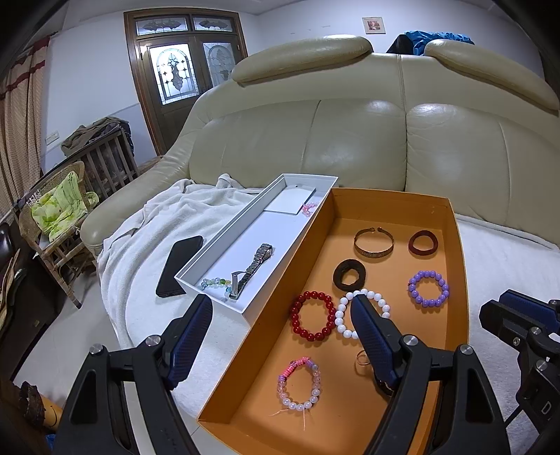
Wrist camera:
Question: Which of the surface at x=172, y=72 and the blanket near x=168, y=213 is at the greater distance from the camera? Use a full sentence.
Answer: Comparing the blanket near x=168, y=213 and the surface at x=172, y=72, the more distant object is the surface at x=172, y=72.

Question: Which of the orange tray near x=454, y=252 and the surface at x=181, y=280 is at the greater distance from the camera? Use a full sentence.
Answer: Comparing the surface at x=181, y=280 and the orange tray near x=454, y=252, the more distant object is the surface at x=181, y=280.

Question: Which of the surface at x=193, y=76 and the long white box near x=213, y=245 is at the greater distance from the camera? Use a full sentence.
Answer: Comparing the long white box near x=213, y=245 and the surface at x=193, y=76, the more distant object is the surface at x=193, y=76.

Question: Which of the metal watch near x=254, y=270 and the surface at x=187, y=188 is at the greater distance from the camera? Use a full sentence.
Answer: Comparing the surface at x=187, y=188 and the metal watch near x=254, y=270, the more distant object is the surface at x=187, y=188.

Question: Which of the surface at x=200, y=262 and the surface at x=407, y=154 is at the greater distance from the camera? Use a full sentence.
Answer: Comparing the surface at x=407, y=154 and the surface at x=200, y=262, the more distant object is the surface at x=407, y=154.

